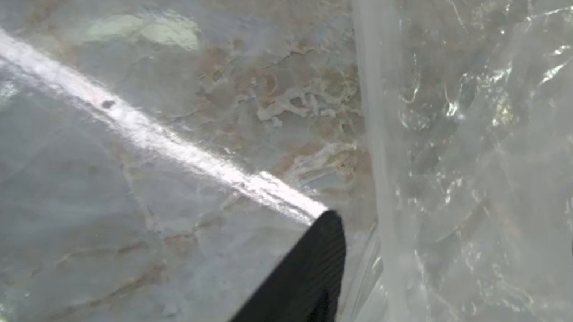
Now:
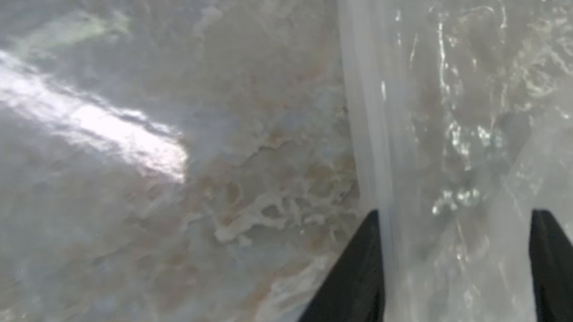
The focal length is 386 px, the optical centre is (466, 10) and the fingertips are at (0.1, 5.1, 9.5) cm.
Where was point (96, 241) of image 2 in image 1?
[177, 105]
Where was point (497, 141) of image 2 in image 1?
[467, 67]
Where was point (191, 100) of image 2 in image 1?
[246, 10]
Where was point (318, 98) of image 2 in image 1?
[334, 20]
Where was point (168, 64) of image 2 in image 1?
out of view
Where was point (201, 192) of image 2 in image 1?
[248, 80]
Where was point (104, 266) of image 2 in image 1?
[181, 124]
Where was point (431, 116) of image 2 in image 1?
[417, 44]
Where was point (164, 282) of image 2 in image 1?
[219, 144]
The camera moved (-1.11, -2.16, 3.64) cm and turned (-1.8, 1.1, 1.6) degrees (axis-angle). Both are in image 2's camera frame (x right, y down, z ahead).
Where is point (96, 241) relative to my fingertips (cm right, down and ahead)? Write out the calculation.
Match in image 1: (177, 105)
Lens distortion: small
Without the rotation = (177, 105) rotated by (1.8, -1.1, -1.6) degrees = (170, 102)
Shift in y = 102 - 241 = -139 px
Pixels from centre = 102 - 10 = 92 px
Depth = (focal length · move down - pixels from centre · move ahead) / shift = (386 · (-2.16) - 92 · 3.64) / (-139) = (-833.76 - 334.88) / (-139) = -1168.64 / (-139) = 8.4 cm
Right of the camera ≈ -8.1 cm
Down from the camera ≈ 4.7 cm
From the fingertips = (right, down, depth) - fingertips = (-8.1, 4.7, 8.4) - (0.1, 5.1, 9.5) = (-8.2, -0.4, -1.1) cm
Would closing now pinch that exact spot? no
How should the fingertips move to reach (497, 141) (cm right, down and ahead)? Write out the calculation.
Match in image 1: (467, 67)
Lens distortion: small
Without the rotation = (467, 67) rotated by (1.8, -1.1, -1.6) degrees = (461, 55)
Shift in y = 55 - 141 = -86 px
Pixels from centre = 55 - 10 = 45 px
Depth = (focal length · move down - pixels from centre · move ahead) / shift = (386 · (-2.16) - 45 · 3.64) / (-86) = (-833.76 - 163.8) / (-86) = -997.56 / (-86) = 11.6 cm
Right of the camera ≈ 1.0 cm
Down from the camera ≈ 3.7 cm
From the fingertips = (right, down, depth) - fingertips = (1.0, 3.7, 11.6) - (0.1, 5.1, 9.5) = (0.9, -1.4, 2.1) cm
Would closing now pinch that exact spot? no
